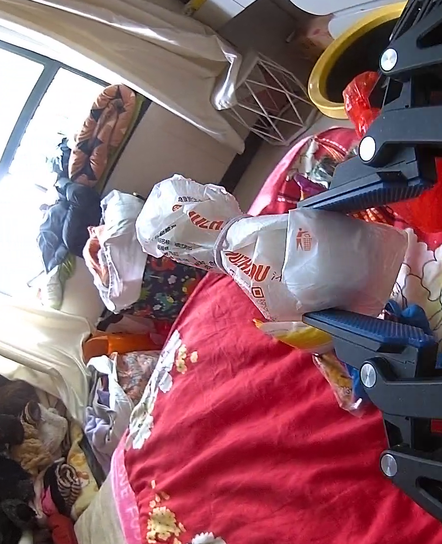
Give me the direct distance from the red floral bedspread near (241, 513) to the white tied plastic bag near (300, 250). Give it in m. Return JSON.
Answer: {"value_m": 0.31}
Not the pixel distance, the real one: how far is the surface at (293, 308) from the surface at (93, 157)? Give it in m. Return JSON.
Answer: {"value_m": 1.54}
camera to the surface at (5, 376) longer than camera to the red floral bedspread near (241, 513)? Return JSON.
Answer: {"value": true}
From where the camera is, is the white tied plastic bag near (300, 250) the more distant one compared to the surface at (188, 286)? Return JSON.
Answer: {"value": false}
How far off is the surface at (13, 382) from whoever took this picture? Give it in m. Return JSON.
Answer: {"value_m": 1.46}
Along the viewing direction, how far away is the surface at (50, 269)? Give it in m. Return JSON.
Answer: {"value_m": 1.60}
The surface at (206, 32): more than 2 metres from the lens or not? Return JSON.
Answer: {"value": false}
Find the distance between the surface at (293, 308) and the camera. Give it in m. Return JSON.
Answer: {"value_m": 0.12}
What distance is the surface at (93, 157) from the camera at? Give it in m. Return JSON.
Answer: {"value_m": 1.37}
